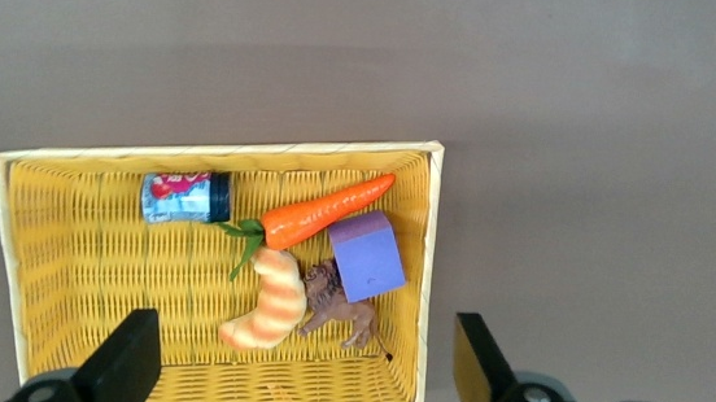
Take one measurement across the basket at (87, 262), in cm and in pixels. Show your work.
Physical span ≈ 37.9 cm
Edge pixels: (10, 295), (428, 287)
Apparent span = √((428 − 10)² + (295 − 287)²) = 418 px
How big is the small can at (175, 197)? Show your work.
Physical span ≈ 7.7 cm
Edge pixels: (142, 197), (228, 197)
Apparent span = 228 − 142 = 86 px
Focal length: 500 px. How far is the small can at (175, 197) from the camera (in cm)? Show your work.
Distance = focal length × physical span / apparent span = 500 × 7.7 / 86 = 44.8 cm
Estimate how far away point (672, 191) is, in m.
0.580
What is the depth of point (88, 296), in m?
0.513
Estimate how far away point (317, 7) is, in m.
0.493
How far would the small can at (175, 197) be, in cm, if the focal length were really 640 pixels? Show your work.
Distance = focal length × physical span / apparent span = 640 × 7.7 / 86 = 57.3 cm
